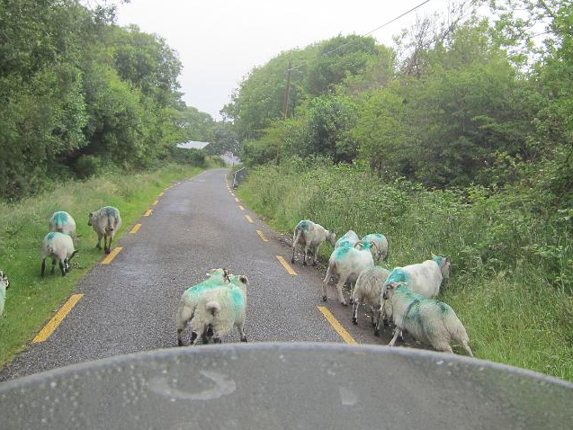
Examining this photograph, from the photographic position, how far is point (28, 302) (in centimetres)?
709

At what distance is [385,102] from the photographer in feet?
60.5

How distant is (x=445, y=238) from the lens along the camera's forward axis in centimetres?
882

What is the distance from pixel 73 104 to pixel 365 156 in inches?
531

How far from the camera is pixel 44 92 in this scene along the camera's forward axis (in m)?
14.9

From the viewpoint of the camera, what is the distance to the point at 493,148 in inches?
575

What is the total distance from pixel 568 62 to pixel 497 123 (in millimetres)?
5529

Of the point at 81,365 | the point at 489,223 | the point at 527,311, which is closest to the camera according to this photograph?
the point at 81,365

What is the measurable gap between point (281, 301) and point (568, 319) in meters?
4.03

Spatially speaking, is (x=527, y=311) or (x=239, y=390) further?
(x=527, y=311)

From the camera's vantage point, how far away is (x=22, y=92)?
14997 millimetres

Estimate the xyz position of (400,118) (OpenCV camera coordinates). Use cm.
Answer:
(398, -336, 1694)

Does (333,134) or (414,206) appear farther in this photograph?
(333,134)

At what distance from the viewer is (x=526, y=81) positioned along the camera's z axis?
14.5m

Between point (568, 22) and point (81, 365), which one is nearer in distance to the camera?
point (81, 365)

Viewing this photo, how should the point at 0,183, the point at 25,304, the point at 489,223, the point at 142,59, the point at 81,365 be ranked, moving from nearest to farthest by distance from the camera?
the point at 81,365 < the point at 25,304 < the point at 489,223 < the point at 0,183 < the point at 142,59

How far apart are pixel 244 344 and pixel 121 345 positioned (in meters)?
4.42

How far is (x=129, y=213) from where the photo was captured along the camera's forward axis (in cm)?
1727

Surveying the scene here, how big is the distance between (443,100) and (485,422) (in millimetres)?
14748

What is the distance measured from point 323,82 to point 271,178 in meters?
24.4

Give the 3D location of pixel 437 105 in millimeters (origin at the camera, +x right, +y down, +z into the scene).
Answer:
(4758, -3436, 15256)

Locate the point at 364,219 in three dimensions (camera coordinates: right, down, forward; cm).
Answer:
(194, 11, 1213)

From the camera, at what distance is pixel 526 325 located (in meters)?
5.49
